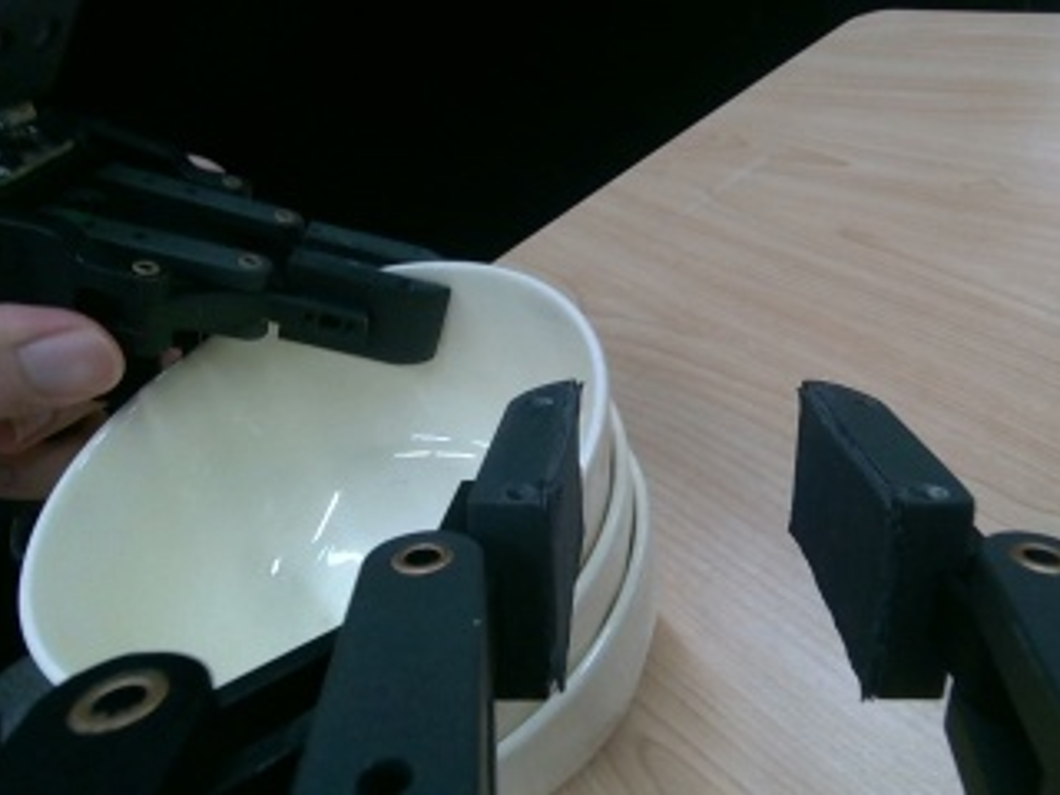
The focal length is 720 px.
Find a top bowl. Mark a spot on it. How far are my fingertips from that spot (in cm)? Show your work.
Where the fingertips would meet: at (687, 438), depth ≈ 11.2 cm
Top bowl: at (289, 455), depth ≈ 18.9 cm
Forward = object depth − fingertip depth = 18.9 − 11.2 = 7.7 cm
Right of the fingertips ≈ -9.8 cm
Down from the fingertips ≈ 0.9 cm
Straight-line distance = √(forward² + right² + down²) = √(7.7² + (-9.8)² + 0.9²) = 12.5 cm
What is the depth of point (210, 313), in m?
0.17
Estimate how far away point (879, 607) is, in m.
0.07
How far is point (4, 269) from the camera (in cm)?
14.9
